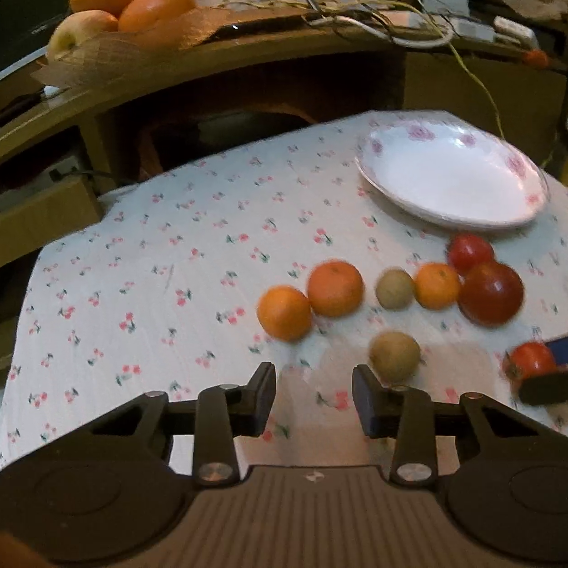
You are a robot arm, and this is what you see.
What gripper opening do I need for the orange located at (335, 287)? Measure in centimeters.
Answer: 3.3cm
I want to know how far the white flowered plate located at (453, 175) is from the camera. Measure in centimeters.
Answer: 29.4cm
How far off is the dark red tomato located at (491, 294) from whoever took this picture? Measure in centimeters.
Answer: 17.4cm
